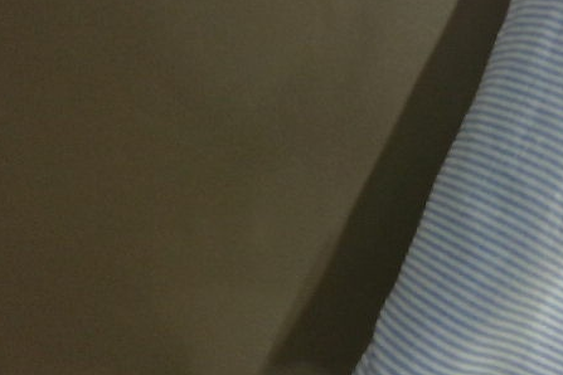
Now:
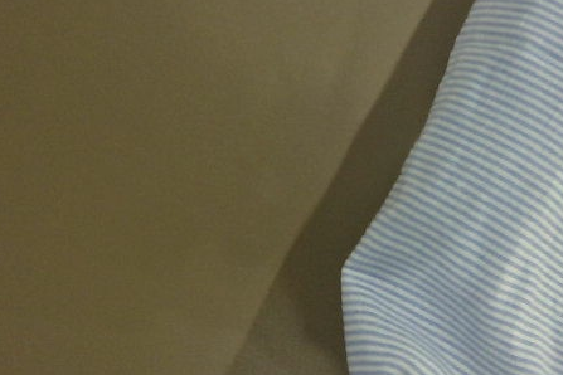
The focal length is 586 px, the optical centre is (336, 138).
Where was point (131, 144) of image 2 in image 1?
[172, 103]
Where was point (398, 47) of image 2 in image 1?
out of view
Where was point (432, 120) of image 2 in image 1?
[499, 71]
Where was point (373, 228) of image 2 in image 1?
[435, 190]
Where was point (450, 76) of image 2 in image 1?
[514, 23]
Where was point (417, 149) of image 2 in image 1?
[481, 104]
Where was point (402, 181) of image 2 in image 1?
[466, 139]
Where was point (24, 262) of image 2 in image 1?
[58, 237]
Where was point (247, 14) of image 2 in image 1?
out of view
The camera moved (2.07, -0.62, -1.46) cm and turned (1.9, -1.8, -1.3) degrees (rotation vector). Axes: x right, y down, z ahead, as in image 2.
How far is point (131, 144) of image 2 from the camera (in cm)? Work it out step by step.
In image 1: (172, 103)
Lens distortion: small
Without the rotation = (172, 103) rotated by (-1.9, 1.8, 1.3) degrees = (193, 119)
Disparity in x = 193 - 131 = 62 px
Pixels from centre = 193 - 336 = -143 px
Depth = (focal length * move right - pixels from centre * move ahead) / disparity = (586 * 2.07 - (-143) * (-1.46)) / 62 = (1213.02 - 208.78) / 62 = 1004.24 / 62 = 16.2 cm
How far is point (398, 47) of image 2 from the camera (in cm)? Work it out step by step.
In image 1: out of view, so can't triangulate
Depth by eye: about 18.3 cm
